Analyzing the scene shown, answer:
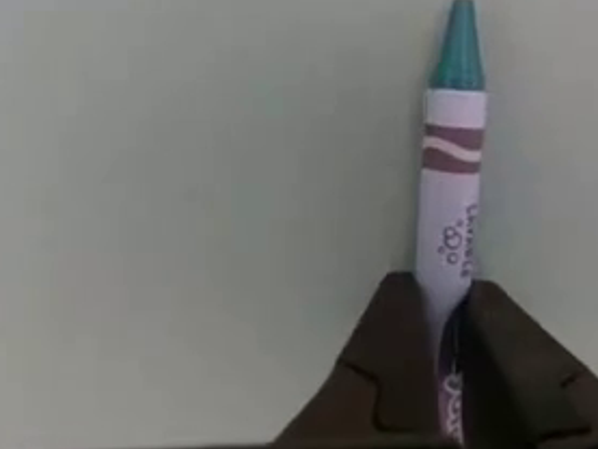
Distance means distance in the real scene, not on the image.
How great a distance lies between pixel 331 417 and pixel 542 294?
2.27 inches

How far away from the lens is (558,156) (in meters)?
0.104

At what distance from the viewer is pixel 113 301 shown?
0.119 m

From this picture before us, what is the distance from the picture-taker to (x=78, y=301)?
0.392 feet

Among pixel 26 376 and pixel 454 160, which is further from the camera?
pixel 26 376

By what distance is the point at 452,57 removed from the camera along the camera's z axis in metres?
0.097

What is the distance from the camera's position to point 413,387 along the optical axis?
0.071m

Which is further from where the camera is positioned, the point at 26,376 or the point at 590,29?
the point at 26,376

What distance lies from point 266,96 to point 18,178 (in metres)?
0.042

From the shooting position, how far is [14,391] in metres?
0.125

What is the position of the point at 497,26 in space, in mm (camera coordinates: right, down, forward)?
(29, -29, 100)

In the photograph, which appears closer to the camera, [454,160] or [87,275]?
[454,160]

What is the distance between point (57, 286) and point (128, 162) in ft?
0.080

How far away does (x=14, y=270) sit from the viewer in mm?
119

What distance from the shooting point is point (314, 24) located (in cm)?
10.3

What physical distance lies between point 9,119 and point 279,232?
45mm

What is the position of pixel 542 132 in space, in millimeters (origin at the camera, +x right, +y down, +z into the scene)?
(37, -14, 103)

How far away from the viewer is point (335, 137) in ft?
0.351

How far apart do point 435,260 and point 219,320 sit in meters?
0.038

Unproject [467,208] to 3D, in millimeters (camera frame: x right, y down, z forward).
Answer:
(24, -2, 98)

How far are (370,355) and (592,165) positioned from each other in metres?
0.051
